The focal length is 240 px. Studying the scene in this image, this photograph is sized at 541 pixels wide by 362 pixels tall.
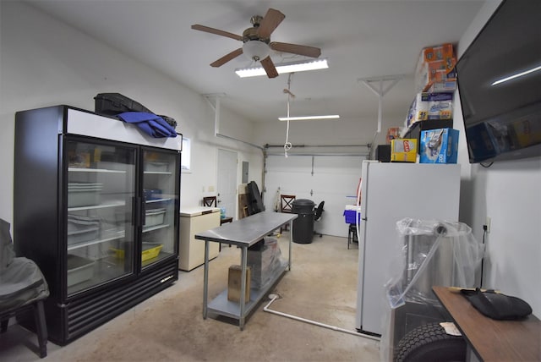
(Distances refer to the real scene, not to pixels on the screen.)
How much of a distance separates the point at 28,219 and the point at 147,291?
130 cm

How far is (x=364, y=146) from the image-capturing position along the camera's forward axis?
561 centimetres

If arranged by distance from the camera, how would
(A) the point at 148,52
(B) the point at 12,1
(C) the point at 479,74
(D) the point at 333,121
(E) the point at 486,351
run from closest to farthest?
(E) the point at 486,351, (C) the point at 479,74, (B) the point at 12,1, (A) the point at 148,52, (D) the point at 333,121

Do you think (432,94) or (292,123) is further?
(292,123)

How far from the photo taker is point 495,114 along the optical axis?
1.32m

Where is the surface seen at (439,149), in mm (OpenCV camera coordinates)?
(1407, -265, 1990)

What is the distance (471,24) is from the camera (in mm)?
2145

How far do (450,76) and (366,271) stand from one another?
79.5 inches

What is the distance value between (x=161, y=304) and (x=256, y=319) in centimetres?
105

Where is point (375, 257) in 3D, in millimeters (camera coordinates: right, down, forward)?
(948, 689, 2148)

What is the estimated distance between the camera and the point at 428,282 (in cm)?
164

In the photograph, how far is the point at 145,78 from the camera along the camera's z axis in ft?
10.7

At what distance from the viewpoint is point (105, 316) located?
2.21m

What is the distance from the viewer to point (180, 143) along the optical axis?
10.1 ft

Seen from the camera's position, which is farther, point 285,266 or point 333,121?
point 333,121

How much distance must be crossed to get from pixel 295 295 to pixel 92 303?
205 centimetres

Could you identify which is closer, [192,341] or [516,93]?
[516,93]

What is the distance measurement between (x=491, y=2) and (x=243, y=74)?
232cm

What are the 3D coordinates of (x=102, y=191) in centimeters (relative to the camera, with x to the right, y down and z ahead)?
(-173, 11, 246)

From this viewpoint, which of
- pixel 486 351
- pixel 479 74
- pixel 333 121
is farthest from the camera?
pixel 333 121

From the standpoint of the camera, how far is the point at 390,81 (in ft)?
11.5

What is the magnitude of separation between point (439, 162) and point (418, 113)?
639 millimetres

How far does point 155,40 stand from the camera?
8.57 feet
